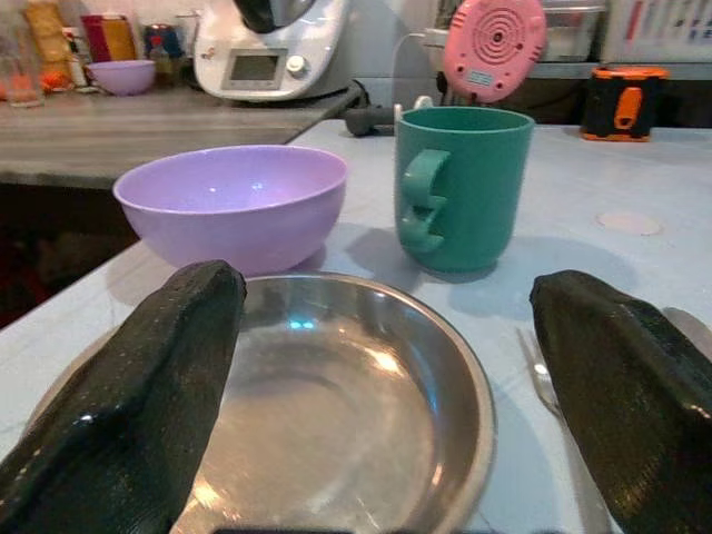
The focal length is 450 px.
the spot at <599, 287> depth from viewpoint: 8.4 cm
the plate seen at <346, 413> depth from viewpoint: 19.2 cm
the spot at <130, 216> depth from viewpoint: 24.4 cm
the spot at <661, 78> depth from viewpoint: 54.3 cm
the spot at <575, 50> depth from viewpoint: 65.5 cm
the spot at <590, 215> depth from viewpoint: 37.8 cm
